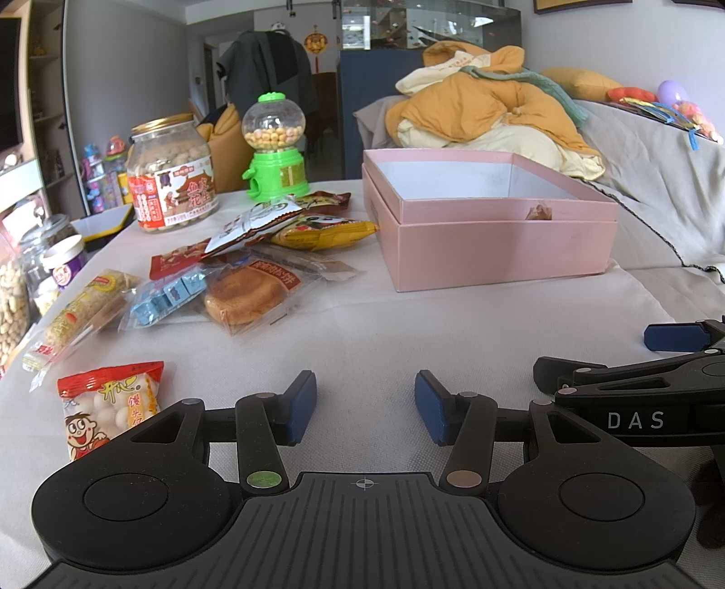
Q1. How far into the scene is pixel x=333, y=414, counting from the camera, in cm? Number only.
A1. 15.4

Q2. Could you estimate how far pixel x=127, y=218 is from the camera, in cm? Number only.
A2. 74.3

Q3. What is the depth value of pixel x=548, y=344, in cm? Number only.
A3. 18.7

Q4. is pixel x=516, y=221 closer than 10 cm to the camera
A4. Nope.

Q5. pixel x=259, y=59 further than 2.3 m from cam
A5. Nope.

